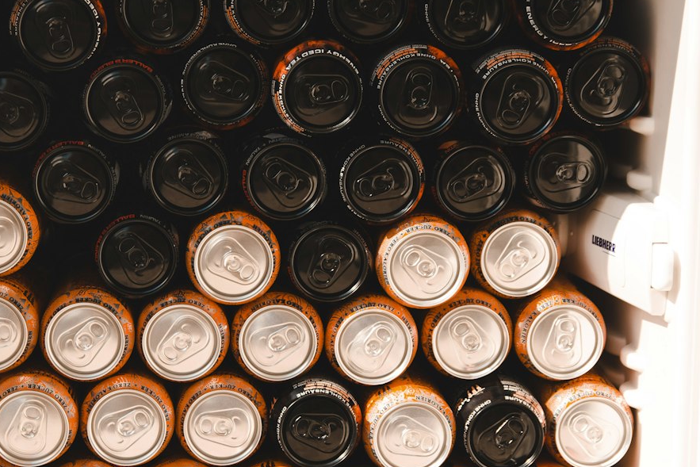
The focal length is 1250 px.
What's the camera depth reading for the spot at pixel (481,362)? 0.856 m
Next, the distance between the black can located at (500,425) and the orange can located at (29,418). 0.320 m
Is the black can located at (500,425) at less than 1.4 m from the camera? yes
Estimate the real-world distance between the spot at pixel (47,392) and the black can top located at (59,24). 0.247 m
At what distance from the camera does the orange can located at (29,418) appear? 0.844 m
Is the spot at pixel (47,392) at less than 0.39 m from the camera? no
how far is it the spot at pixel (236,334) to the spot at pixel (493,321) 0.177 m
